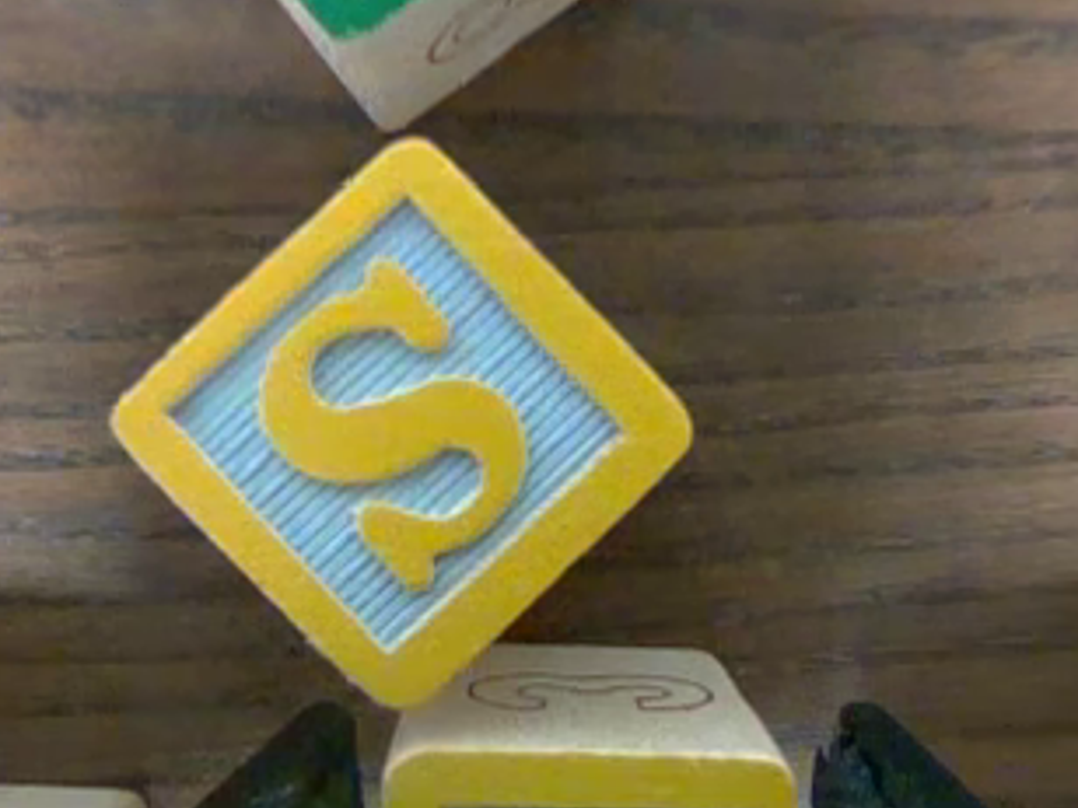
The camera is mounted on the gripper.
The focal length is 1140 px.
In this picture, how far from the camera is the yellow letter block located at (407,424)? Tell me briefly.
Close to 78 millimetres.
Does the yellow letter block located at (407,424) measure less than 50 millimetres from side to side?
Yes.
